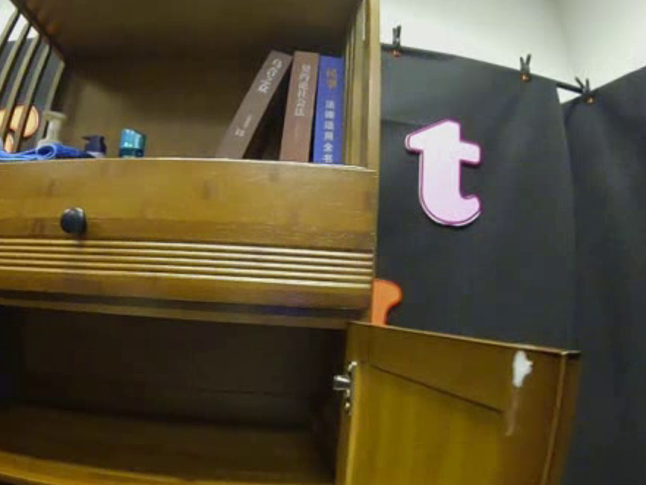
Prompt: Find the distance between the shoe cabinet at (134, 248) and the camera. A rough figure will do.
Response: 41 cm

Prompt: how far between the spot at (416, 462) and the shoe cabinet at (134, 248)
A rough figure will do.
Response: 32 cm

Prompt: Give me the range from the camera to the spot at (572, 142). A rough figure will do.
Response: 117 cm

